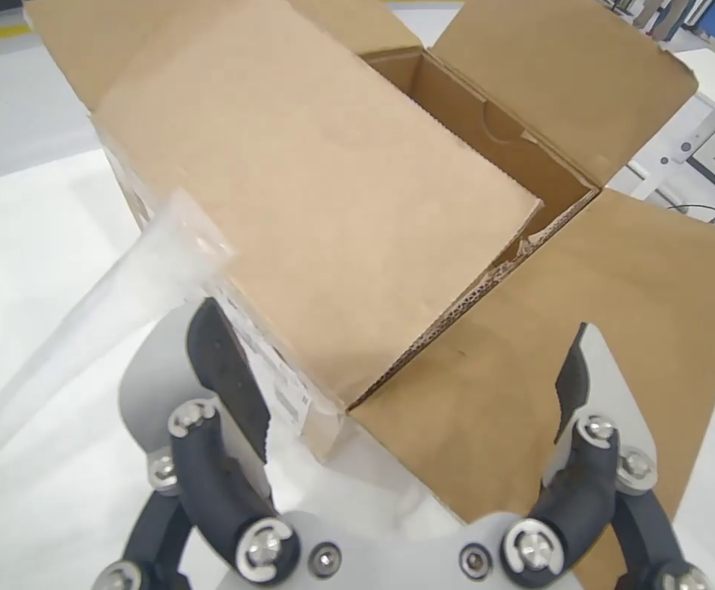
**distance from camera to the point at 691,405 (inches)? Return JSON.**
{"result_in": 5.4}

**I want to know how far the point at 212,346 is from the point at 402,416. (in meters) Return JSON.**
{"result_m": 0.085}

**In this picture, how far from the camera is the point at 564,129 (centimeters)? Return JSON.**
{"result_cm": 30.3}

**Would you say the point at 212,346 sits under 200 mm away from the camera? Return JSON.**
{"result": true}

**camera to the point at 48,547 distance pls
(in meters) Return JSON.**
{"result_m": 0.236}

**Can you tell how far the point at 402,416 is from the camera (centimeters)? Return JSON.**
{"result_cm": 14.8}

